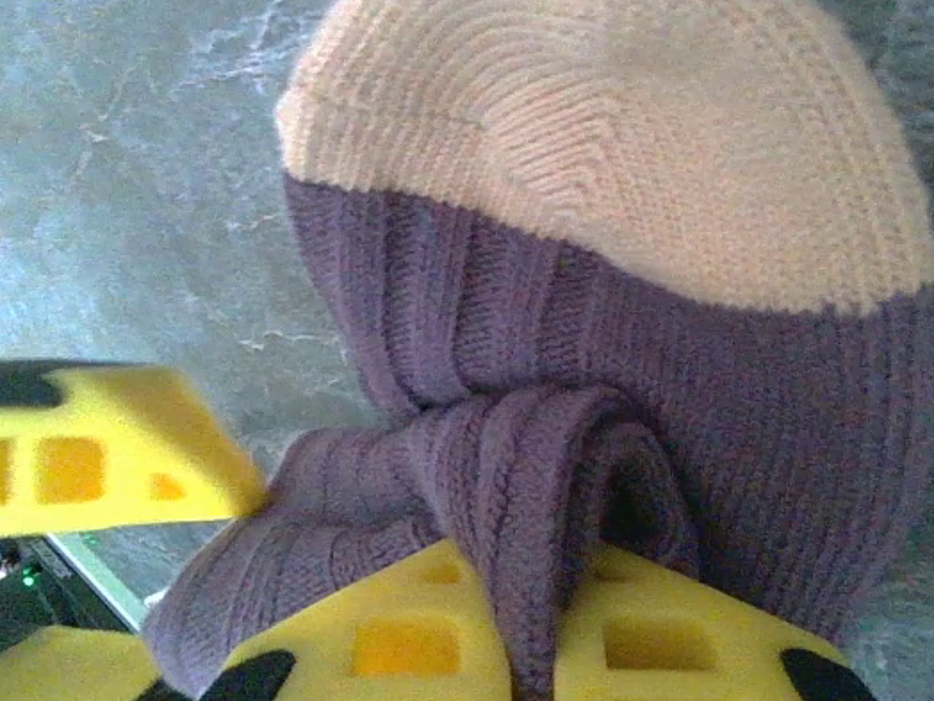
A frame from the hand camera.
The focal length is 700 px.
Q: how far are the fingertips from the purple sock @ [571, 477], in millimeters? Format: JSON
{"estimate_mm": 26}
